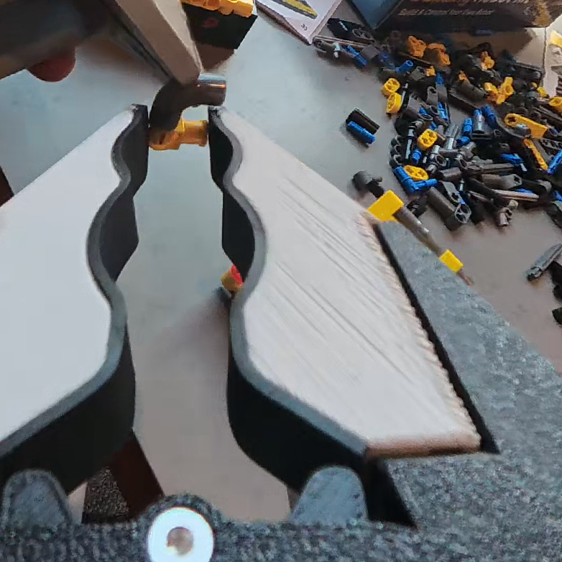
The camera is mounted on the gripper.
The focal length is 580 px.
Which would the camera see as farther away: the little yellow connector seen at (180, 136) or the spot at (168, 376)? Format: JSON
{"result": "spot at (168, 376)"}
What is the direct line distance between the little yellow connector seen at (180, 136) and the spot at (259, 438)? (in m) Format: JSON
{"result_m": 0.086}
Judging by depth only, is the spot at (261, 414) nearer to the viewer than the spot at (135, 260)? Format: JSON
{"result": true}
Please tell me the depth of the spot at (259, 438) as seen from the camera. (in m) Format: JSON
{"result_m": 0.080}
